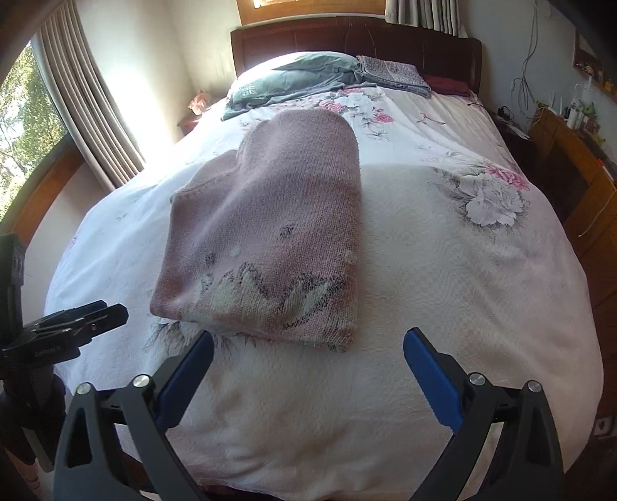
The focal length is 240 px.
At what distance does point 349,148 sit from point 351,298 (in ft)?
0.530

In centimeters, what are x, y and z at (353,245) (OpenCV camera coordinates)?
(3.6, -1.3, 18.5)

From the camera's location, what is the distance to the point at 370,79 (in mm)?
950

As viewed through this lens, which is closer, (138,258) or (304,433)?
(304,433)

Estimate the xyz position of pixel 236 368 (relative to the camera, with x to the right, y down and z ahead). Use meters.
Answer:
(-0.070, 0.103, 0.208)

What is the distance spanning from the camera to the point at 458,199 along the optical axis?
32.6 cm

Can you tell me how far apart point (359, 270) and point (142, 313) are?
29.7cm

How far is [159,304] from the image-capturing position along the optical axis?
22.0 centimetres

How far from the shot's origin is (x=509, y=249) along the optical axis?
0.902 feet

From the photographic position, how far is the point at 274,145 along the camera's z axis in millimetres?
243

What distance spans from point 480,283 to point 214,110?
1475mm

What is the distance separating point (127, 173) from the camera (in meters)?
1.024

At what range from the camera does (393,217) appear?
26.2 cm

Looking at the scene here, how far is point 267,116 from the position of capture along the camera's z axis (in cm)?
92.5

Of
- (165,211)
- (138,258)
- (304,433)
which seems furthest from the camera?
(165,211)

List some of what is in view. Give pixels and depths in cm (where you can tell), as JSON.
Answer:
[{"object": "folded patterned textile", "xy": [393, 73], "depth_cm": 103.3}, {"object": "floral bedspread", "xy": [444, 278], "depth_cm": 21.6}, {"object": "dark headboard", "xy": [355, 39]}, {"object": "pink knitted sweater", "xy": [270, 231], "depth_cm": 20.6}]

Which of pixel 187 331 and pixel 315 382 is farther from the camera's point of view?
pixel 187 331

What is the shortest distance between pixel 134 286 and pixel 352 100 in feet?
3.474
